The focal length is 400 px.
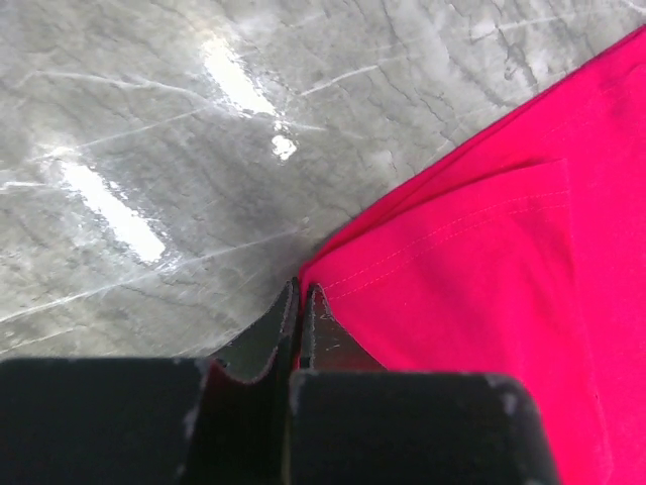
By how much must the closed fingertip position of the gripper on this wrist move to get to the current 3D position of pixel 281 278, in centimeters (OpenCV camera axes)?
(-1.1, -0.4, 1.3)

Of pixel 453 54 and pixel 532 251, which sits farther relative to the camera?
pixel 532 251

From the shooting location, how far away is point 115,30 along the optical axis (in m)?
0.129

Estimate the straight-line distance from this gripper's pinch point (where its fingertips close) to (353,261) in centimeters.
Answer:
2.6

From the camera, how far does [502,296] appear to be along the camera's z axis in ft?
0.585

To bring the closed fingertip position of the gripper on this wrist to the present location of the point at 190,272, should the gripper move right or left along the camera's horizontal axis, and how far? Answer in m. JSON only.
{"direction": "left", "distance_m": 0.045}

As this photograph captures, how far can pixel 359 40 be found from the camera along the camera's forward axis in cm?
14.6

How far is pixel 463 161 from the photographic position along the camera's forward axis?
0.164 meters

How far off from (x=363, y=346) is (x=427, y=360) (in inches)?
1.25

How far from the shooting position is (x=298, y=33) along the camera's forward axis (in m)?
0.141

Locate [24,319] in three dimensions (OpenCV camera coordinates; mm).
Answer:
(-111, 28, 146)

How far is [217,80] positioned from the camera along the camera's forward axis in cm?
13.9

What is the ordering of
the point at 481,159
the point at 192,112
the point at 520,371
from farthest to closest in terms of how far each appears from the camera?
the point at 520,371 → the point at 481,159 → the point at 192,112

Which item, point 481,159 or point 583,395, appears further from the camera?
point 583,395

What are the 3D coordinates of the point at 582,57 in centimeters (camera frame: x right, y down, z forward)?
(11.1, -8.0, 16.6)

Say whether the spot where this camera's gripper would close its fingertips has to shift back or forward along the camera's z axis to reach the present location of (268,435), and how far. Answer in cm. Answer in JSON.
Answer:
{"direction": "back", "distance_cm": 9.1}

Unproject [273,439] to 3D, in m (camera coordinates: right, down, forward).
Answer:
(-0.007, 0.030, 0.061)

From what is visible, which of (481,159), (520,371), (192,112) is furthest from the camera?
(520,371)

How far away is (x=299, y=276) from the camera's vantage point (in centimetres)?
16.2

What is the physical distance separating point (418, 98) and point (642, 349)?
0.185 m

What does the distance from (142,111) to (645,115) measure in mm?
212

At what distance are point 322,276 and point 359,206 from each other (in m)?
0.032

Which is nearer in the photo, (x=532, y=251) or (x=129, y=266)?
(x=129, y=266)

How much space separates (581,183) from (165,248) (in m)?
0.183

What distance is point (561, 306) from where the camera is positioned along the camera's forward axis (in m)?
0.189

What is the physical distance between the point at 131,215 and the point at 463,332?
0.148 metres

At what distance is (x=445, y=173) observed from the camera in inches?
6.45
